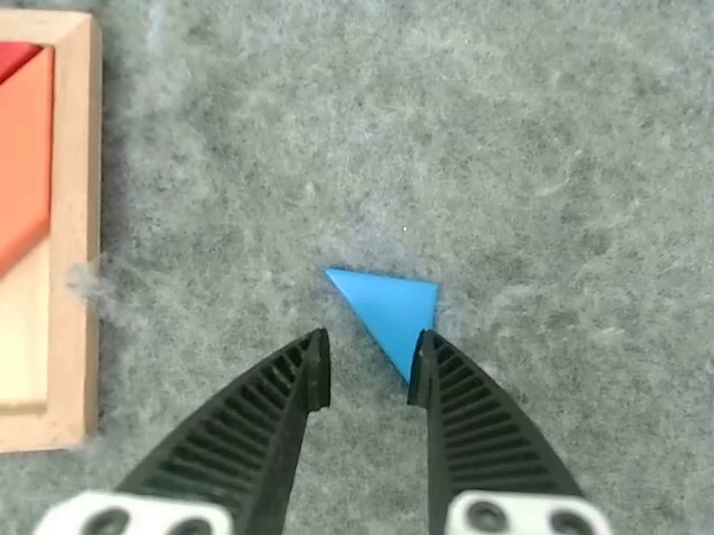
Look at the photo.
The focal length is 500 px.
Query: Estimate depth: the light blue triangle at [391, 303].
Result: 5.9 in
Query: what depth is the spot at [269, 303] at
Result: 6.0 in
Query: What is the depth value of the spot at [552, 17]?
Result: 6.9 in
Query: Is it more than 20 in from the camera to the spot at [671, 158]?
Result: no
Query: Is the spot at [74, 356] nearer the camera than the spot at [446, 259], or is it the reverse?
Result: the spot at [74, 356]
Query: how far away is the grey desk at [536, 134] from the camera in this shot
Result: 6.7 in
